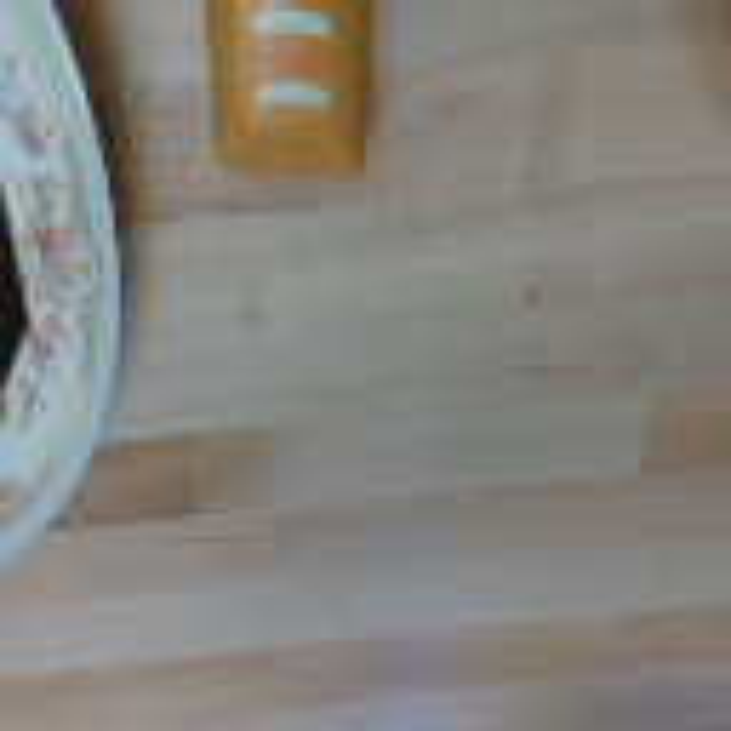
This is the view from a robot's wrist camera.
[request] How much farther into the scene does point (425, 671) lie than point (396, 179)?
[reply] 12.4 centimeters
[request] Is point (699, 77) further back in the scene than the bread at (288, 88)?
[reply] yes
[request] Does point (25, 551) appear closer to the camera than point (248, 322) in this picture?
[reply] no
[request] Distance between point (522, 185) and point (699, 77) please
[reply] 6.3 centimeters
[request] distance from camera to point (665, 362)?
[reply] 29.2 centimeters
